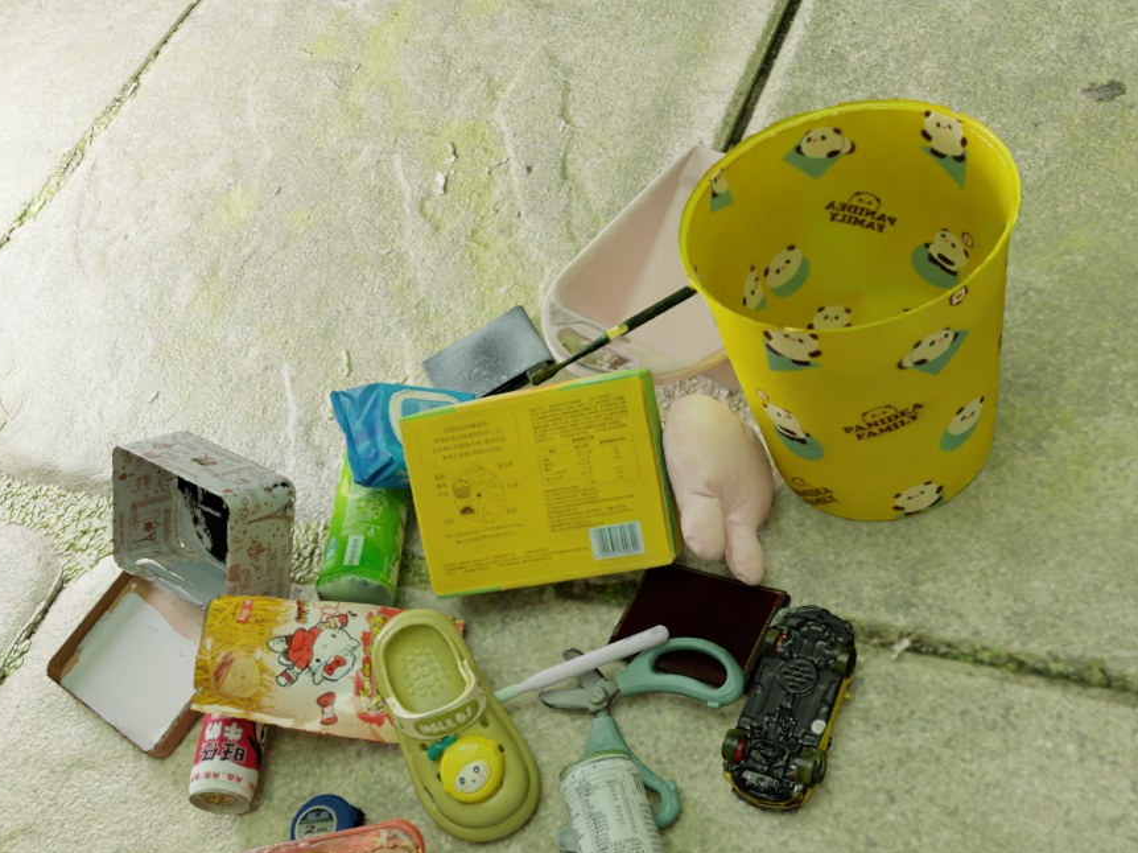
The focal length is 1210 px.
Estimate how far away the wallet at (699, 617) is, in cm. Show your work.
Endpoints: (609, 640), (789, 598)
Real size ≈ 14.6 cm
Size in the image = √((789 − 609)² + (640 − 598)²) = 185 px
Depth = focal length × real size ÷ size in the image = 1210 × 14.6 ÷ 185 = 95.5 cm
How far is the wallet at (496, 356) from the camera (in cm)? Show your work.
Endpoints: (432, 386), (534, 325)
Real size ≈ 11.8 cm
Size in the image = √((534 − 432)² + (386 − 325)²) = 119 px
Depth = focal length × real size ÷ size in the image = 1210 × 11.8 ÷ 119 = 120.0 cm
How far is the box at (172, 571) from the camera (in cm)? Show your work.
Endpoints: (232, 451), (140, 751)
Real size ≈ 28.7 cm
Size in the image = √((232 − 140)² + (751 − 451)²) = 314 px
Depth = focal length × real size ÷ size in the image = 1210 × 28.7 ÷ 314 = 110.6 cm
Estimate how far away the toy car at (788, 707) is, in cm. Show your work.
Endpoints: (817, 605), (759, 807)
Real size ≈ 15.2 cm
Size in the image = √((817 − 759)² + (807 − 605)²) = 210 px
Depth = focal length × real size ÷ size in the image = 1210 × 15.2 ÷ 210 = 87.6 cm
